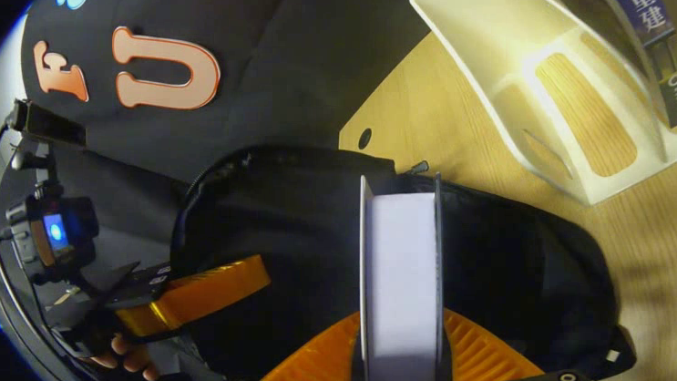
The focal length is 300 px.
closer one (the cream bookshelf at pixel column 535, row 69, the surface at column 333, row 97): The cream bookshelf at pixel column 535, row 69.
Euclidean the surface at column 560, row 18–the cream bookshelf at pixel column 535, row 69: 3.5 inches.
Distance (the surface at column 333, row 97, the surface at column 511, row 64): 19.5 inches.
